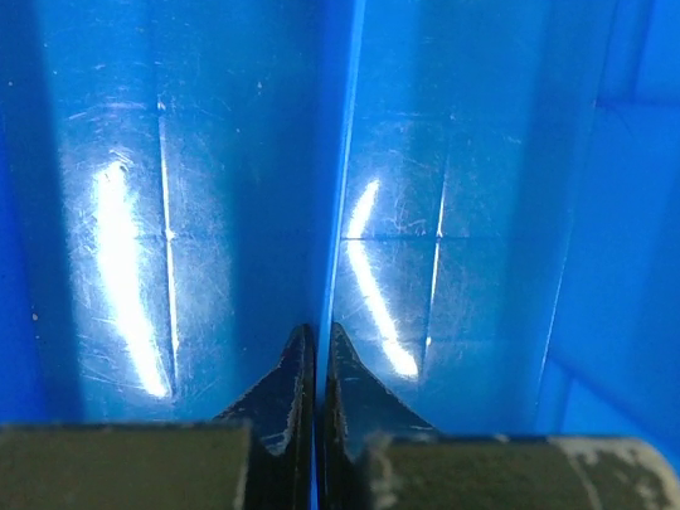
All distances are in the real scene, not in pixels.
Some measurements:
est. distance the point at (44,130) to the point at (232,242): 5.6 centimeters
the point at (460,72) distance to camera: 14.1 centimeters
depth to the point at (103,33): 12.3 centimeters
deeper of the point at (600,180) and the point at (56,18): The point at (600,180)
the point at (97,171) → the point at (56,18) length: 3.8 centimeters
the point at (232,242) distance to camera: 14.2 centimeters
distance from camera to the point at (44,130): 12.6 centimeters
